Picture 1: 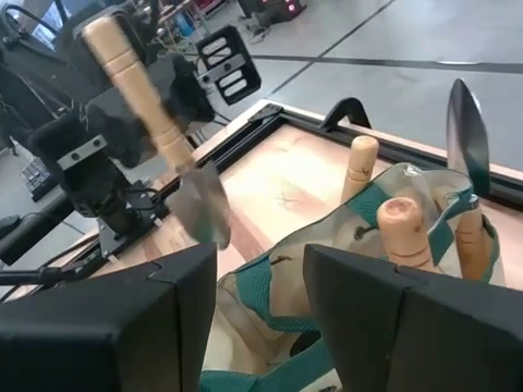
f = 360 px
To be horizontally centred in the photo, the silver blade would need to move left.
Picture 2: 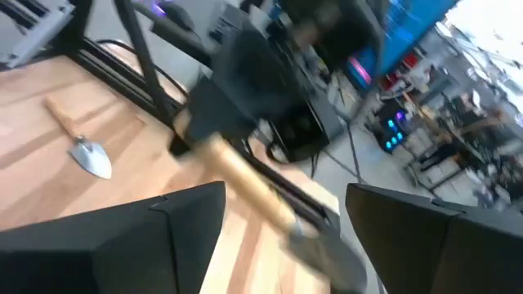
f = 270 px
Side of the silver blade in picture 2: left.
